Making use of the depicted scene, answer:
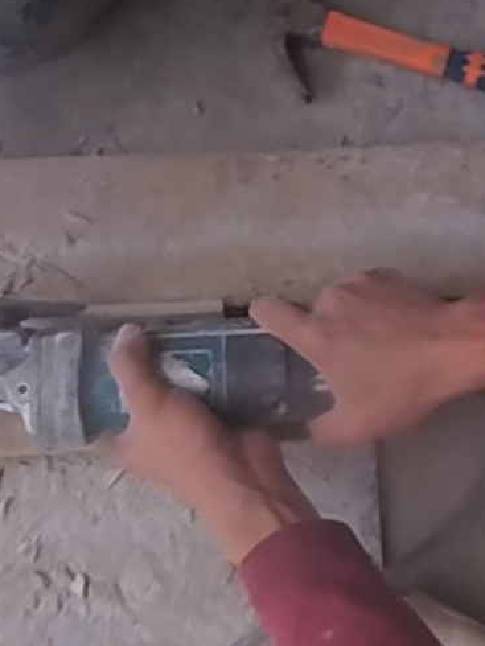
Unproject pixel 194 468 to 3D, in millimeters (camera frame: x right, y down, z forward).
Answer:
(-26, 79, 457)

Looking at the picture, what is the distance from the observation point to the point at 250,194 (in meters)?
0.58

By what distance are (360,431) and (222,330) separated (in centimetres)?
10.4

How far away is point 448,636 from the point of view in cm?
54.6

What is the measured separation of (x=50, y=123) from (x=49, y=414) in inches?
10.88

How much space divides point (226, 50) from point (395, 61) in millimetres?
145

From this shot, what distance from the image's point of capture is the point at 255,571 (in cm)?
43.5

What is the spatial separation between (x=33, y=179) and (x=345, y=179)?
0.23 m

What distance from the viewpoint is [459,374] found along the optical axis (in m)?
0.44

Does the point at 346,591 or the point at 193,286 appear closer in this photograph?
the point at 346,591

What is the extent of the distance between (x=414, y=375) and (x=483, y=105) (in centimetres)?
30.8

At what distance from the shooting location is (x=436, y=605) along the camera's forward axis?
567 mm

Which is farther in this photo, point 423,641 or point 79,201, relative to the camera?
point 79,201

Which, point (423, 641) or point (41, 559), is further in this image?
point (41, 559)

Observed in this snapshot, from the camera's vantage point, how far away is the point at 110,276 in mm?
584

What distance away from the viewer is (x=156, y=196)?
587mm

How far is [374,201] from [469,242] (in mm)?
76

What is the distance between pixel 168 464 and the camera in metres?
0.46

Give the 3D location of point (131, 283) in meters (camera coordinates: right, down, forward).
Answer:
(-0.079, -0.029, 0.583)

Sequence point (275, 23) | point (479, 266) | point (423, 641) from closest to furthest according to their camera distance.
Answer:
point (423, 641)
point (479, 266)
point (275, 23)

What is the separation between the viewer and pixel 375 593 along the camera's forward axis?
422mm

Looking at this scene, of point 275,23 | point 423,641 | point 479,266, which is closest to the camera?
point 423,641

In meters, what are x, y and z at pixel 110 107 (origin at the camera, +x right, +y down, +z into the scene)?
(-0.109, -0.177, 0.654)
